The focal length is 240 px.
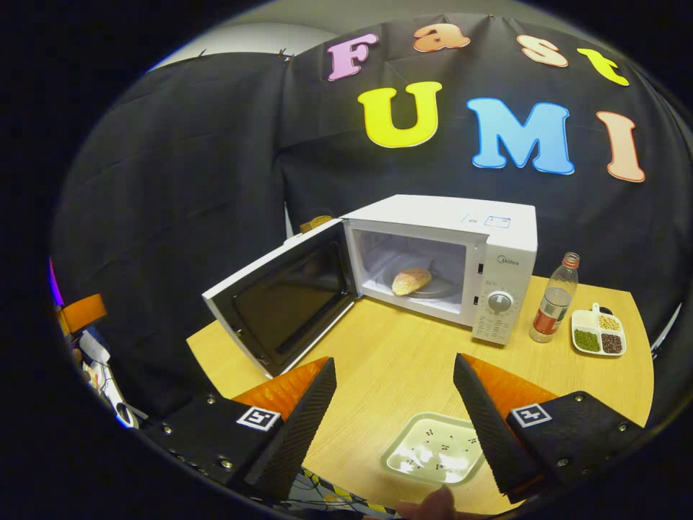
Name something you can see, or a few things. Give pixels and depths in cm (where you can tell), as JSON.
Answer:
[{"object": "whole table", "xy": [406, 360], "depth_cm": 37.9}, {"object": "bottle", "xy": [554, 306], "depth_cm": 27.1}, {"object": "pale tray", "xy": [435, 452]}, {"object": "divided dish", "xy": [598, 334]}, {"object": "food", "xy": [411, 280], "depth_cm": 50.6}]

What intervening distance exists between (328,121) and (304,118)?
0.131m

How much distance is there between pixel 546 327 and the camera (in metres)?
0.293

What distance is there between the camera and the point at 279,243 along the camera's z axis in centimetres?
109.1

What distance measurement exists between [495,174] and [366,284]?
55.7 cm

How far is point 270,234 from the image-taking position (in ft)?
3.476

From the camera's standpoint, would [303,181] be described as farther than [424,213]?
Yes

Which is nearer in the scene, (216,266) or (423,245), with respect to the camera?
(423,245)

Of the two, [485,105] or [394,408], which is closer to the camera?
[394,408]

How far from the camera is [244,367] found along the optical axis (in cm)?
44.1

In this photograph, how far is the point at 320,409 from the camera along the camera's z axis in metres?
0.103

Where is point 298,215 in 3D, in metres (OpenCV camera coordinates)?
(-0.227, -0.230, 1.036)

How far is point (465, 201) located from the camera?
1.647 ft

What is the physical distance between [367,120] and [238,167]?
2.017ft

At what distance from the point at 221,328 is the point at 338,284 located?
1.321ft

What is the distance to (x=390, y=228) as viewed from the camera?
443mm

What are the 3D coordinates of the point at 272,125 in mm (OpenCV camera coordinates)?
(-378, -690, 857)

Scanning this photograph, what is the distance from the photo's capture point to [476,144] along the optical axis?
0.558m
